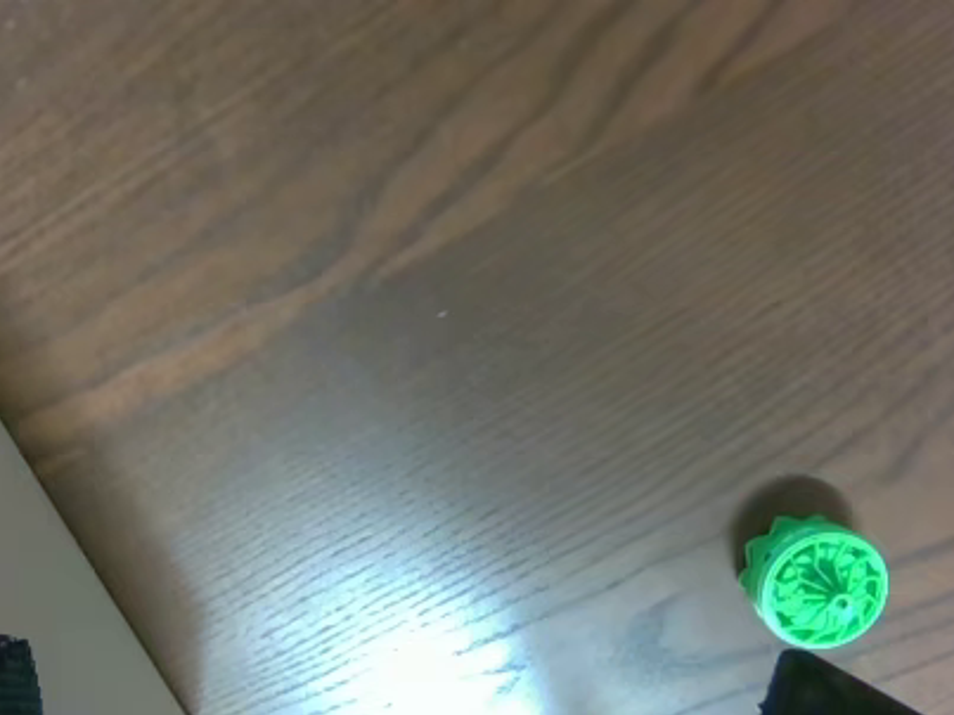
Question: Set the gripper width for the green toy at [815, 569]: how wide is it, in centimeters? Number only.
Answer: 5.0

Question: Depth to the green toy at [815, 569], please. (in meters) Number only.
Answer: 0.306

